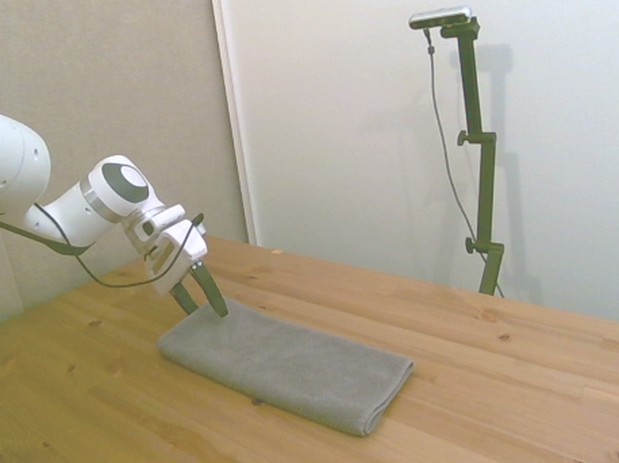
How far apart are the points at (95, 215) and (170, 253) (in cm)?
14.3
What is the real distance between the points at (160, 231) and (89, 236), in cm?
11.3
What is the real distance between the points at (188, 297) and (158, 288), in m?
0.068
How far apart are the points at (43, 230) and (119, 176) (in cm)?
14.0
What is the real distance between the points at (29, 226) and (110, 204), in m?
0.124
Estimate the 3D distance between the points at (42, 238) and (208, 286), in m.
0.275
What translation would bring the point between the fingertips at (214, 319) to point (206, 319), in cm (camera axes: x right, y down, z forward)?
-1.9, 1.0, 3.6
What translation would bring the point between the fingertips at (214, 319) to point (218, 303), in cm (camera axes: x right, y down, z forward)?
1.1, -3.7, -3.6
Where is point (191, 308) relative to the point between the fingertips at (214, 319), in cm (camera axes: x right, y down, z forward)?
-4.5, -1.0, 3.4
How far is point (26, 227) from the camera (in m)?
0.782
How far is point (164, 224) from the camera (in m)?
0.891
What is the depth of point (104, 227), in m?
0.880
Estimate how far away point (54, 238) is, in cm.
84.9
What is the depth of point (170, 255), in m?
0.922
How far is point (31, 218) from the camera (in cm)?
78.9
